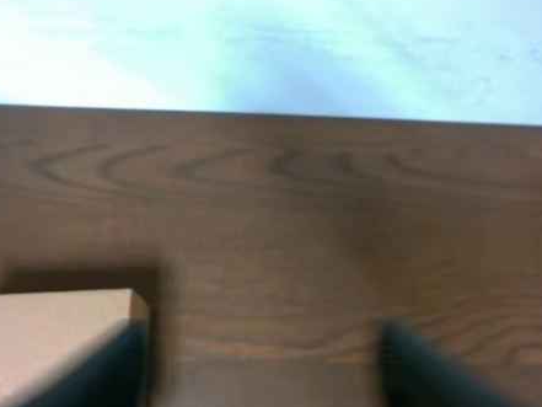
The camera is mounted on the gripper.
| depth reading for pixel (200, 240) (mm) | 515 |
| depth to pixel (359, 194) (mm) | 561 |
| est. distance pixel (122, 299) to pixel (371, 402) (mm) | 293 |
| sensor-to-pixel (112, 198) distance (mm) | 532 |
